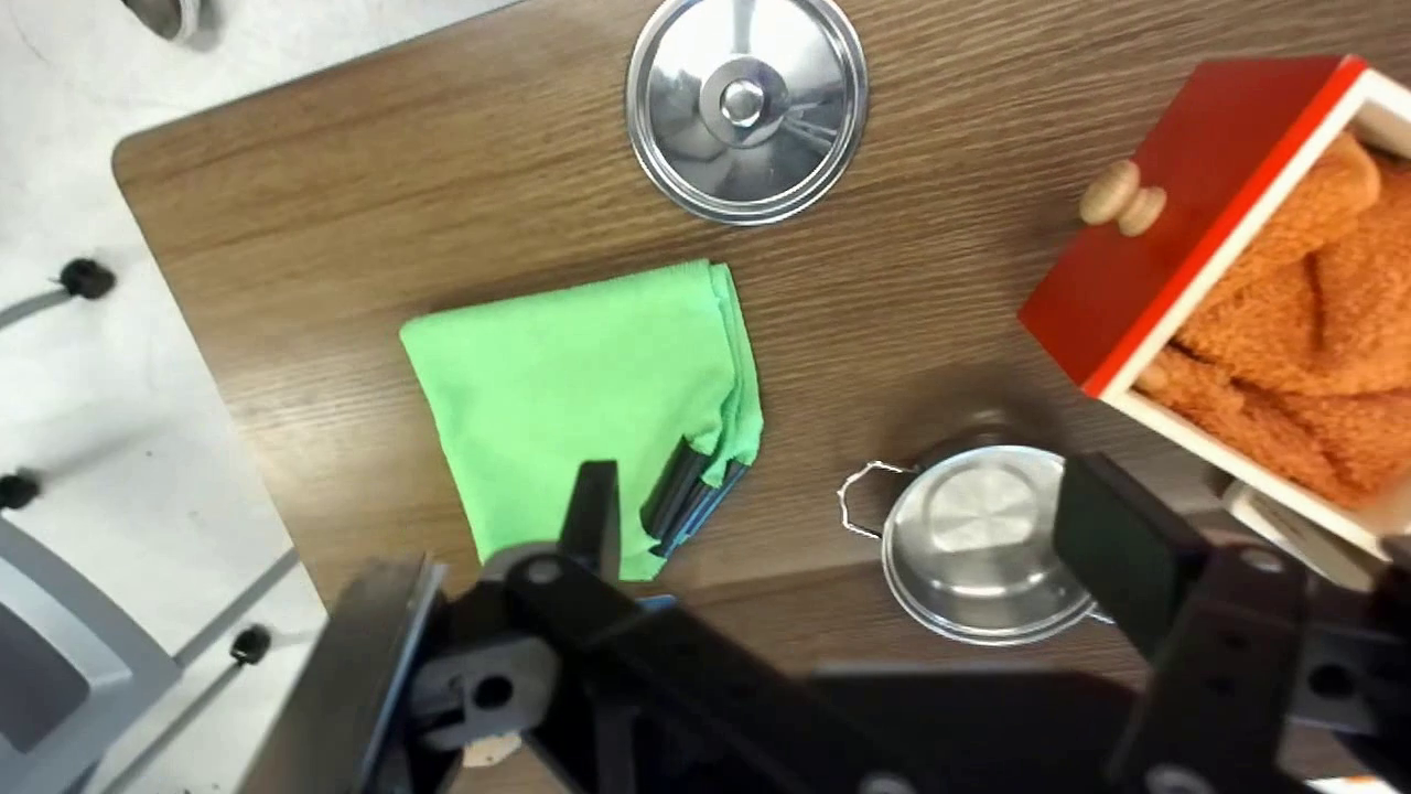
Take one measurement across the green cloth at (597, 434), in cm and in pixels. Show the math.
Physical span ~ 15.7 cm
Edge pixels: (449, 465), (758, 402)
Apparent span = sqrt((758 - 449)**2 + (465 - 402)**2) = 315 px
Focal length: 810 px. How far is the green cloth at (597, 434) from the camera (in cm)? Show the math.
Depth = focal length * physical span / apparent span = 810 * 15.7 / 315 = 40.4 cm
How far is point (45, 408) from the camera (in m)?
1.317
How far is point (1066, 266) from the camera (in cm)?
32.7
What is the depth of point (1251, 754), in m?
0.070
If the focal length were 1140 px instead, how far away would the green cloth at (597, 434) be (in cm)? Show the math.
Depth = focal length * physical span / apparent span = 1140 * 15.7 / 315 = 56.8 cm
